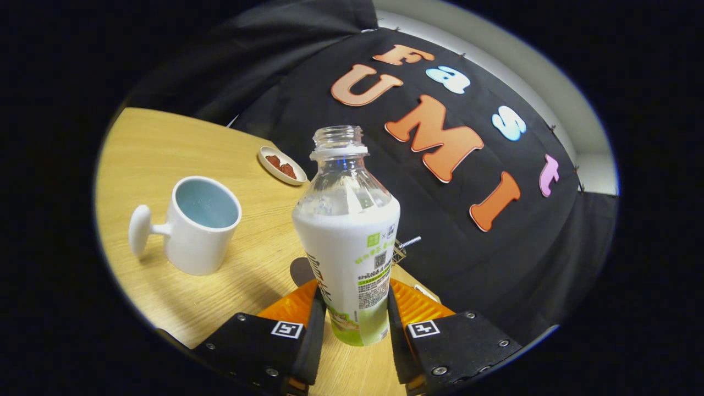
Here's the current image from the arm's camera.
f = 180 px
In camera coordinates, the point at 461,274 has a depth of 62.1 cm.
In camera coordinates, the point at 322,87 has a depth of 66.1 cm.
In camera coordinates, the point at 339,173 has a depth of 8.5 cm.
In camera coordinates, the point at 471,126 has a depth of 55.5 cm.
